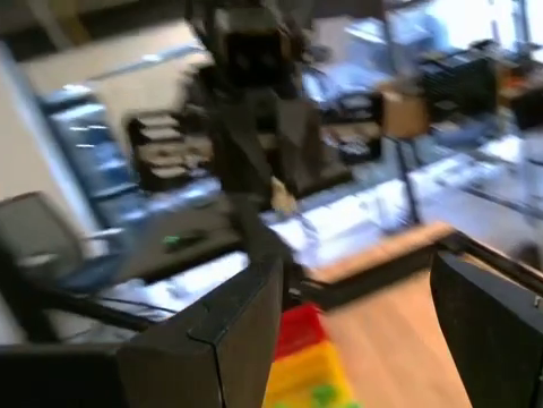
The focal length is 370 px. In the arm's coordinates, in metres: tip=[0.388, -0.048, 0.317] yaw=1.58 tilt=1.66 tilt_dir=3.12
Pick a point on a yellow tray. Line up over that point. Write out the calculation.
Yellow tray: at (306, 372)
Where the gripper would land: below the picture
Error right in the picture ≈ -0.125 m
Error up in the picture ≈ 0.320 m
Picture right, in the arm's axes = (cos(yaw), sin(yaw)) = (cos(1.58), sin(1.58)) = (-0.009, 1.000)
Picture up, in the arm's axes = (-sin(yaw), cos(yaw)) = (-1.000, -0.009)
Move = error right × picture right + error up × picture up = -0.125 × (-0.009, 1.000) + 0.320 × (-1.000, -0.009) = (-0.319, -0.128) m
Goal = tip + move = (0.388, -0.048) + (-0.319, -0.128) = (0.069, -0.176) m
Distance to move = √((-0.319)² + (-0.128)²) = 0.344 m
Lined up to begin with (within 0.02 m)? 0.344 ≥ 0.02, so no
